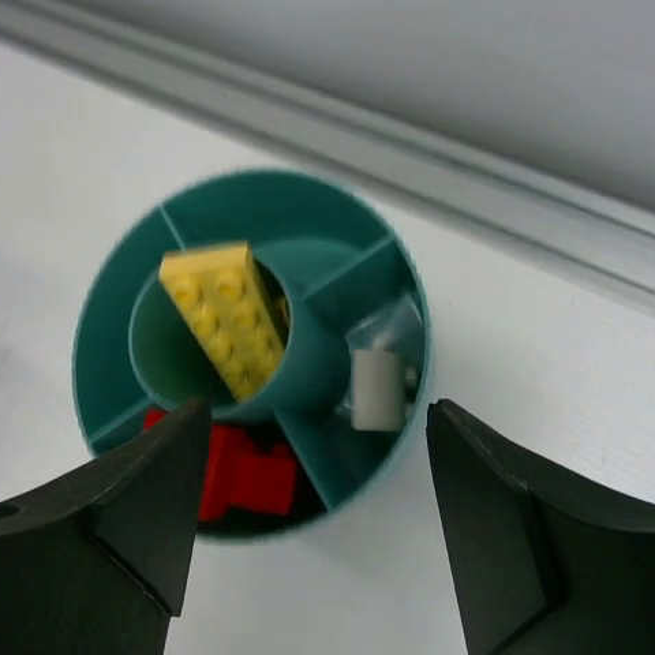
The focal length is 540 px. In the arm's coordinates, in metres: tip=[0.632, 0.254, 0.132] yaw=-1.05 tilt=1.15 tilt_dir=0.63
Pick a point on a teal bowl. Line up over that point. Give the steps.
Teal bowl: at (107, 321)
Spot straight below the gripper: (373, 442)
Offset right in the picture ≈ -0.109 m
Offset up in the picture ≈ 0.052 m
Picture right, in the arm's axes = (cos(yaw), sin(yaw)) = (cos(-1.05), sin(-1.05)) = (0.498, -0.867)
Picture up, in the arm's axes = (-sin(yaw), cos(yaw)) = (0.867, 0.498)
Move = offset right × picture right + offset up × picture up = -0.109 × (0.498, -0.867) + 0.052 × (0.867, 0.498) = (-0.009, 0.120) m
Target = tip + move = (0.632, 0.254) + (-0.009, 0.120) = (0.623, 0.374) m
Length of the move = √((-0.009)² + 0.120²) = 0.120 m
Lined up before moving (within 0.02 m)? 0.120 ≥ 0.02, so no
